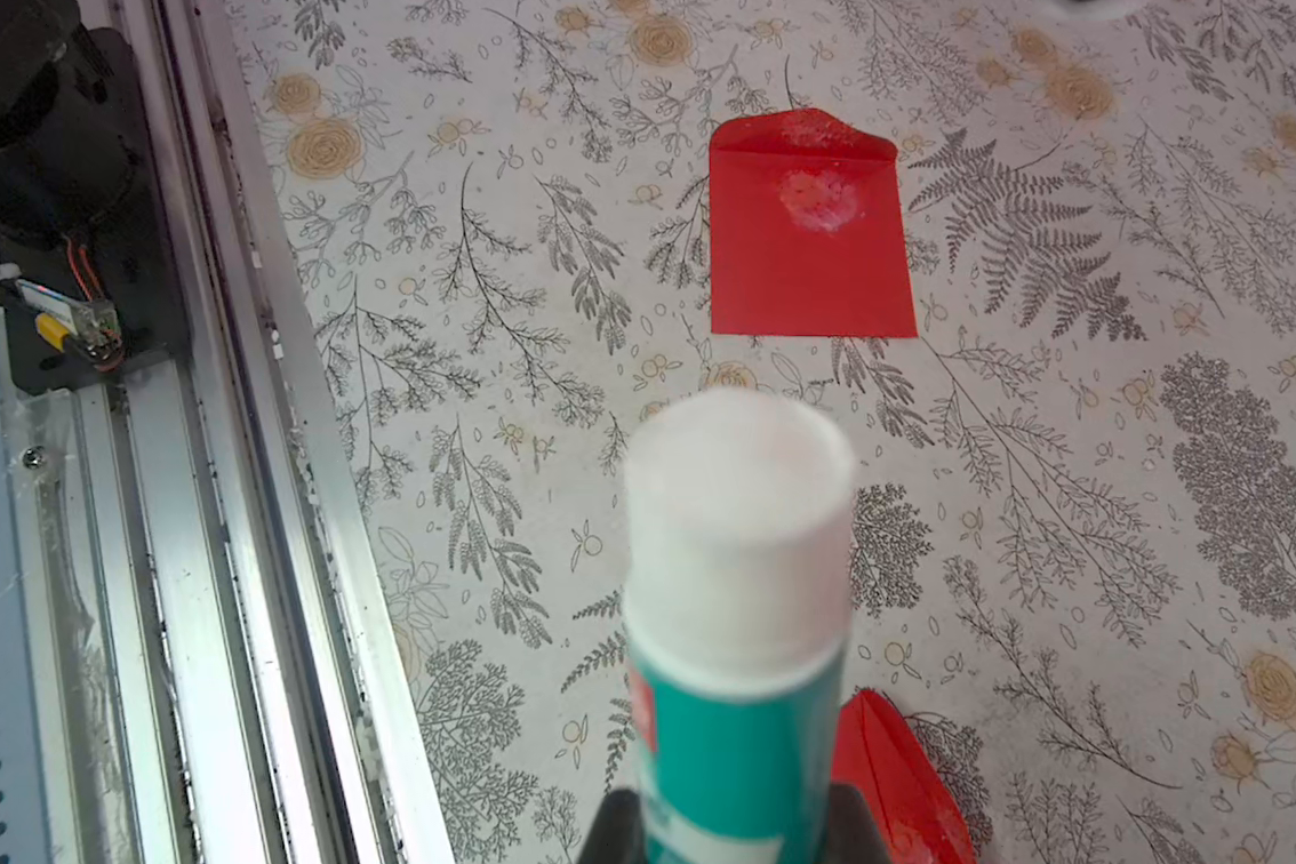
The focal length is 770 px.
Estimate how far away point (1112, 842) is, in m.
0.31
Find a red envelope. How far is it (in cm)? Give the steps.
Position in the image: (804, 182)
Endpoints: (810, 109), (813, 335)
Size in pixels = √((813 - 810)² + (335 - 109)²) = 226 px
Real size ≈ 11.3 cm
Depth = focal length × real size / size in pixels = 770 × 11.3 / 226 = 38.5 cm
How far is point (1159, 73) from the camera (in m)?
0.48
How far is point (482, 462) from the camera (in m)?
0.34
